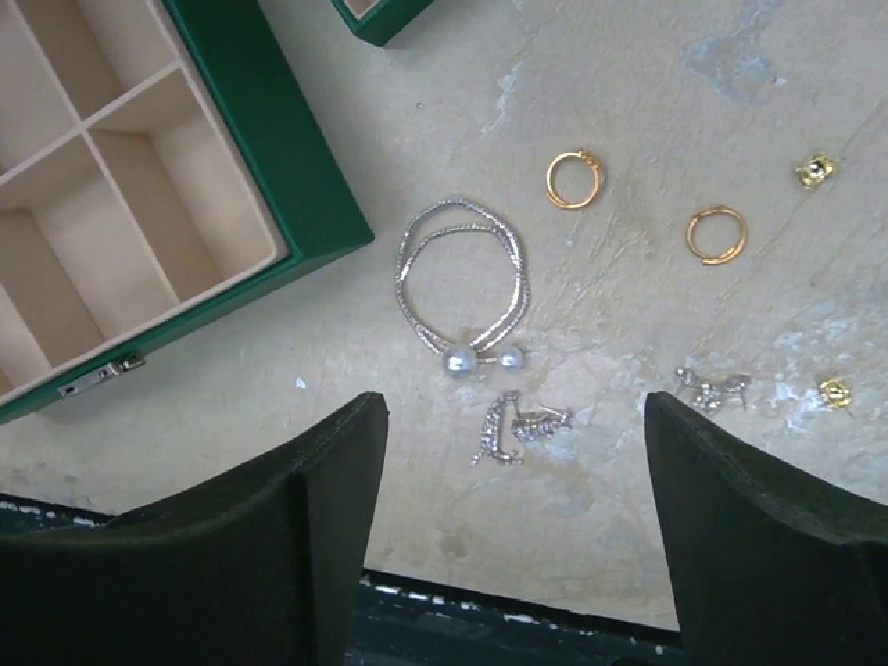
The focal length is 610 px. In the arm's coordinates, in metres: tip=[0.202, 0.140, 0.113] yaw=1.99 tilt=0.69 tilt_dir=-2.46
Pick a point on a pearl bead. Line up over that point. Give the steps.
Pearl bead: at (458, 357)
Going straight down, the gripper lands at: (569, 320)
Offset right in the picture ≈ -0.045 m
Offset up in the picture ≈ -0.016 m
Picture right, in the arm's axes = (cos(yaw), sin(yaw)) = (cos(1.99), sin(1.99)) = (-0.407, 0.913)
Picture up, in the arm's axes = (-sin(yaw), cos(yaw)) = (-0.913, -0.407)
Move = offset right × picture right + offset up × picture up = -0.045 × (-0.407, 0.913) + (-0.016) × (-0.913, -0.407) = (0.033, -0.035) m
Target = tip + move = (0.202, 0.140) + (0.033, -0.035) = (0.235, 0.105) m
Length of the move = √(0.033² + (-0.035)²) = 0.048 m
Already lined up (within 0.02 m)? 0.048 ≥ 0.02, so no
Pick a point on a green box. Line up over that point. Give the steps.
Green box: at (225, 33)
Going straight down, the gripper lands at: (569, 320)
Offset right in the picture ≈ -0.118 m
Offset up in the picture ≈ 0.106 m
Picture right, in the arm's axes = (cos(yaw), sin(yaw)) = (cos(1.99), sin(1.99)) = (-0.407, 0.913)
Picture up, in the arm's axes = (-sin(yaw), cos(yaw)) = (-0.913, -0.407)
Move = offset right × picture right + offset up × picture up = -0.118 × (-0.407, 0.913) + 0.106 × (-0.913, -0.407) = (-0.049, -0.151) m
Target = tip + move = (0.202, 0.140) + (-0.049, -0.151) = (0.153, -0.011) m
Length of the move = √((-0.049)² + (-0.151)²) = 0.159 m
Already lined up (within 0.02 m)? 0.159 ≥ 0.02, so no
